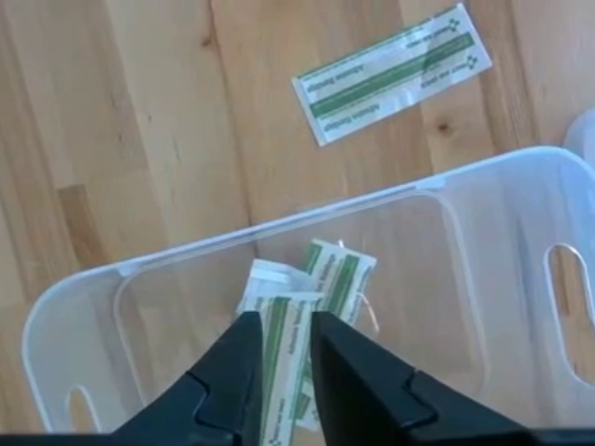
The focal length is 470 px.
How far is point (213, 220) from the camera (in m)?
0.223
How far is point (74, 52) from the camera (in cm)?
21.0
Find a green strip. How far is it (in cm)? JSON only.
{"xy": [416, 65], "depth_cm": 22.4}
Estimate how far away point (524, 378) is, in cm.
24.5
